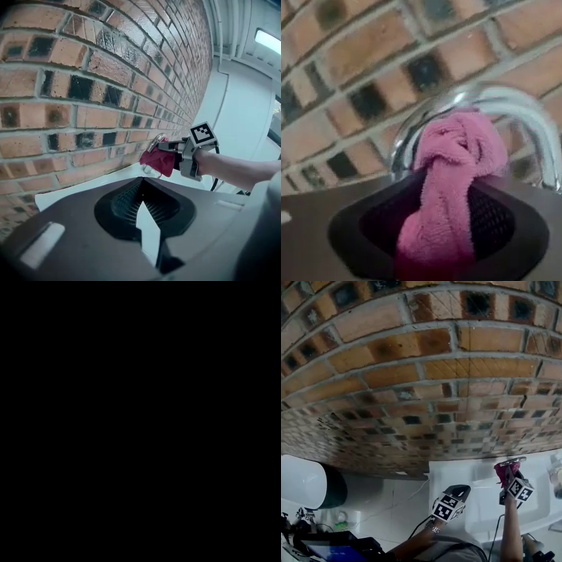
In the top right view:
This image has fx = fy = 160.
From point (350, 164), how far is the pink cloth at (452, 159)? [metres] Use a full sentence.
The real-world distance between point (350, 164) and the pink cloth at (452, 159) is approximately 0.186 m.

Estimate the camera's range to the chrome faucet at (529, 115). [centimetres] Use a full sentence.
The estimated depth of the chrome faucet at (529, 115) from the camera is 9.7 cm.

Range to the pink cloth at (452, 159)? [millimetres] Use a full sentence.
Looking through the camera, the pink cloth at (452, 159) is about 95 mm away.

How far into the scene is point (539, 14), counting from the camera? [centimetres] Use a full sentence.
The camera sees point (539, 14) at a depth of 11.4 cm.

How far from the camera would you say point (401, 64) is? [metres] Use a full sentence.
Point (401, 64) lies at roughly 0.160 m from the camera.

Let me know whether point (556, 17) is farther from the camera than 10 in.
no

